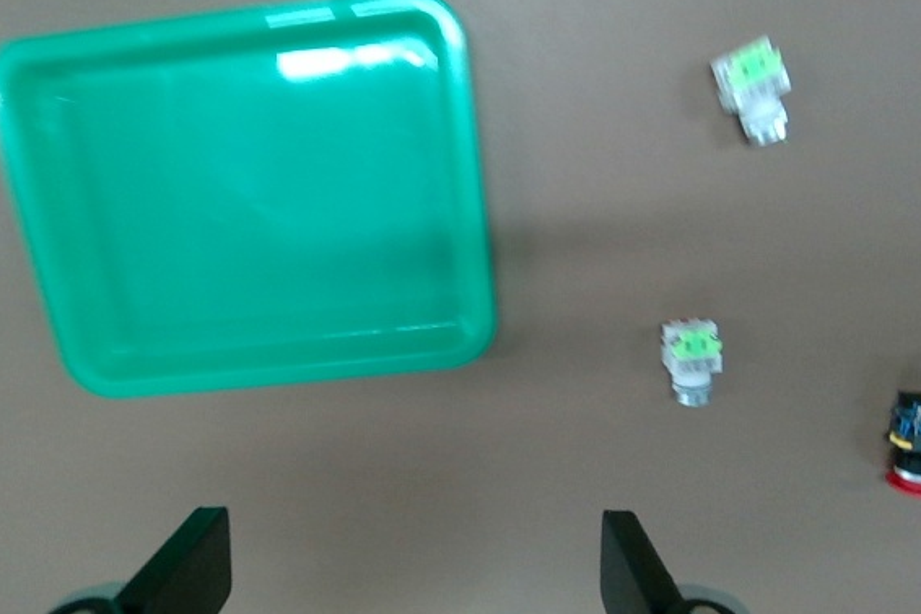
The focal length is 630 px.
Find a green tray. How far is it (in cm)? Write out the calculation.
Pixel: (248, 192)
Edge pixels: (24, 224), (479, 171)
Apparent size = √((479 - 24)² + (224 - 171)²) = 458 px
Real size ≈ 34.0 cm
Distance = focal length × real size / apparent size = 630 × 34.0 / 458 = 46.8 cm
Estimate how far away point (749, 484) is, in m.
0.537
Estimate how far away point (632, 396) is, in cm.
51.6
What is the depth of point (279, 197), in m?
0.477
